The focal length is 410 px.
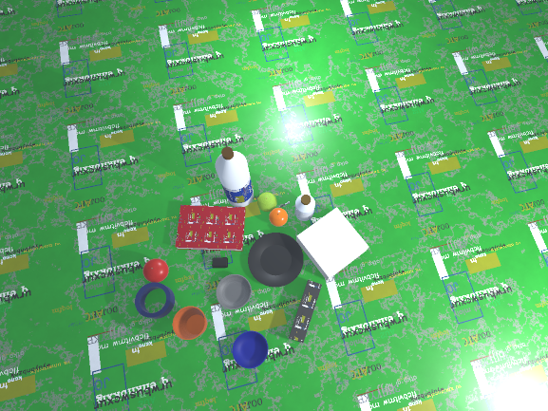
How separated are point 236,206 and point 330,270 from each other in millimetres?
373

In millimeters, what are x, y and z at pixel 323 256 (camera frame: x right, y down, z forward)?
(150, 156, 1225)

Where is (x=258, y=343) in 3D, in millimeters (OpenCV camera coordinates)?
(-43, 406, 1201)

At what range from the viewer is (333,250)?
123.0 cm

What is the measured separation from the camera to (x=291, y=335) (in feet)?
3.84

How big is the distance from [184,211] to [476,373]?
1.02 m

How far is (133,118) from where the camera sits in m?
1.47

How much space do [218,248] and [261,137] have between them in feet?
1.38

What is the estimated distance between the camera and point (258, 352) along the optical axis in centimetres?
119.3

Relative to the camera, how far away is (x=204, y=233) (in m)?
1.30

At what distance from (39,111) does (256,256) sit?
913 millimetres

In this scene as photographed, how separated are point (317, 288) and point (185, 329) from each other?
15.87 inches

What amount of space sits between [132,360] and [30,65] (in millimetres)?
1106

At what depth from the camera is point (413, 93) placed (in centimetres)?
147.7

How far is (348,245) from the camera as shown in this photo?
48.57 inches

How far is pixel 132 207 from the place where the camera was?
1.36 m

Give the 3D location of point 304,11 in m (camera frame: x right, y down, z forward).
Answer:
(0.122, -0.761, 1.612)

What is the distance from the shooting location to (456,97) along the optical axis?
4.815 ft
